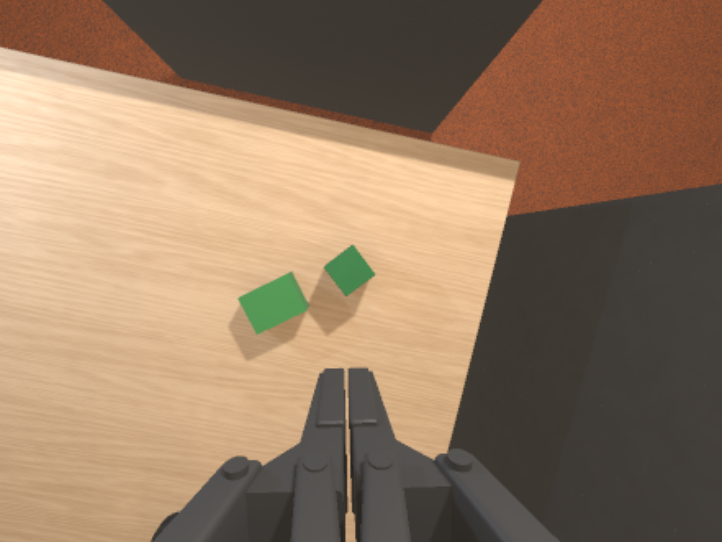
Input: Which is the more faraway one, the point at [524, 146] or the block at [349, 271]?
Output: point at [524, 146]
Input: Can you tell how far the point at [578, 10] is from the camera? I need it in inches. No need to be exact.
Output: 43
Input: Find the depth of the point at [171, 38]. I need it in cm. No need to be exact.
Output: 80
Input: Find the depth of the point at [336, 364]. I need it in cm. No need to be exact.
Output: 45
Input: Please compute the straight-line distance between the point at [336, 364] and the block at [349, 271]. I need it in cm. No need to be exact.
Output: 14
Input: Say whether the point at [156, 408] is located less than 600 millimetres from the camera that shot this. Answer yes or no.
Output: Yes
